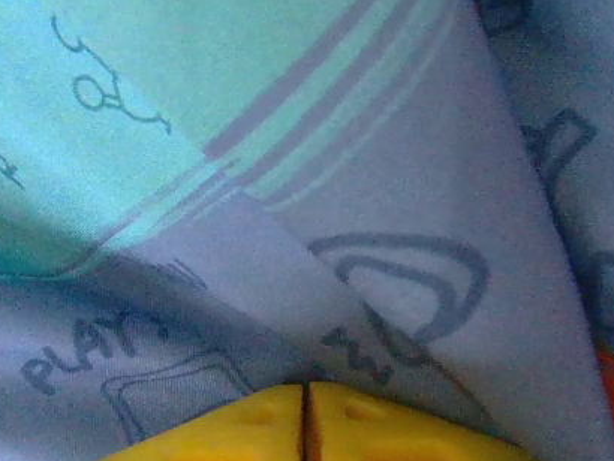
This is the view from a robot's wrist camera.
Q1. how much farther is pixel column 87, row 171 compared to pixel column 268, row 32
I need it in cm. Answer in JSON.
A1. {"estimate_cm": 3.1}

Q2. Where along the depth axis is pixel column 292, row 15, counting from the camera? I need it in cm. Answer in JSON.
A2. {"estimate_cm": 5.3}

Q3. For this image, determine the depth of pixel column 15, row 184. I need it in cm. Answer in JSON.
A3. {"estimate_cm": 9.0}

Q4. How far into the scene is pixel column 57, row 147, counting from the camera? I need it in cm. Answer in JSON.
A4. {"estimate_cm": 8.4}

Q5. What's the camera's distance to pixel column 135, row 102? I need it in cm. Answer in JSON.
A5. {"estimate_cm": 7.7}

